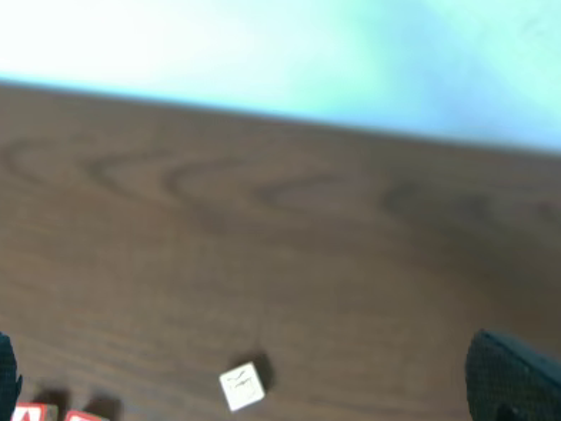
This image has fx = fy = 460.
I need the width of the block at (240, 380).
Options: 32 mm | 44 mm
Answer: 32 mm
